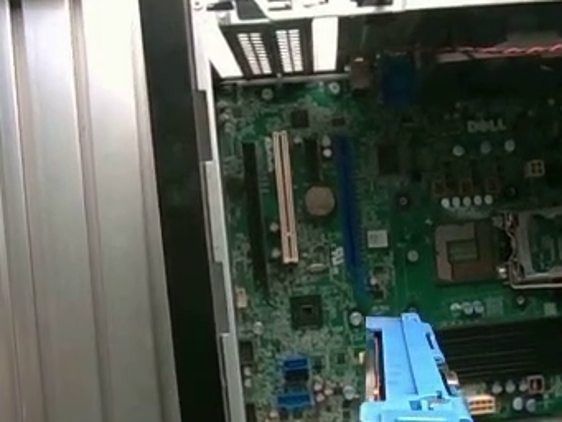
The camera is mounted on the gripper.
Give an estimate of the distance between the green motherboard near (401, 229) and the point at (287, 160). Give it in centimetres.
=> approx 8.9 centimetres
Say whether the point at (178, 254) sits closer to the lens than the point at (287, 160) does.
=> yes
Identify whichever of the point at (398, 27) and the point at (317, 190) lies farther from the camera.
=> That's the point at (317, 190).
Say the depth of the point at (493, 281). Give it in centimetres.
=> Somewhere near 43.0 centimetres.
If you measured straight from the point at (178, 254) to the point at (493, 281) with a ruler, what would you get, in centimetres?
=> ~23.8 centimetres
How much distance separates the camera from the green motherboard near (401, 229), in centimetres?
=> Close to 43.6 centimetres.
